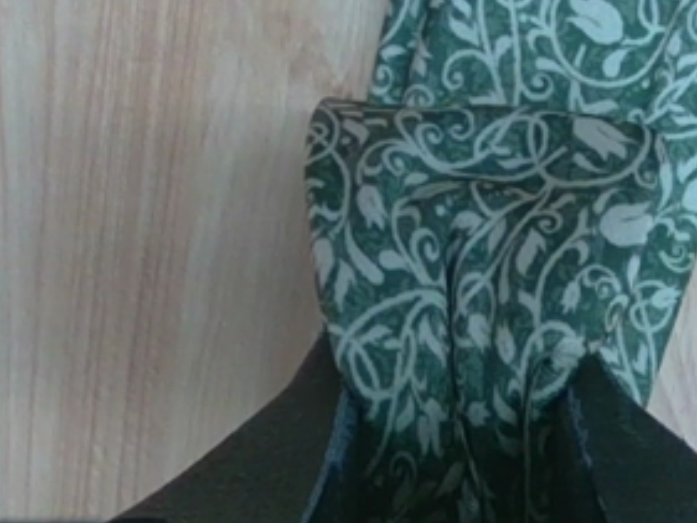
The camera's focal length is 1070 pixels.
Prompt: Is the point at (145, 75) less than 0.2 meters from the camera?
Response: Yes

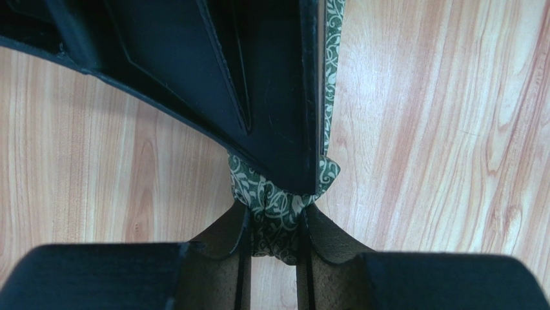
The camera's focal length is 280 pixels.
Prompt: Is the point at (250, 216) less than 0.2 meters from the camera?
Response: Yes

